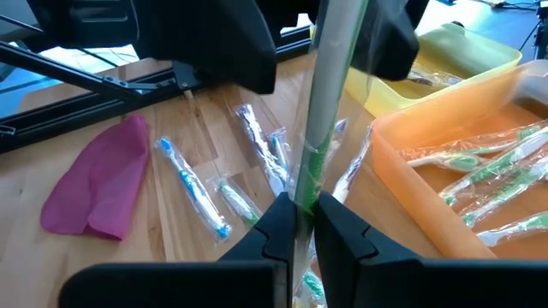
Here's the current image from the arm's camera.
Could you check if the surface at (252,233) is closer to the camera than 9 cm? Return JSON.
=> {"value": true}
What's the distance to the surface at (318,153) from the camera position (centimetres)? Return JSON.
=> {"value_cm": 8.5}
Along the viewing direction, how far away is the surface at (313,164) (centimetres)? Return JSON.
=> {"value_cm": 8.7}
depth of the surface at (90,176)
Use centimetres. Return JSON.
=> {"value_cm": 36.3}
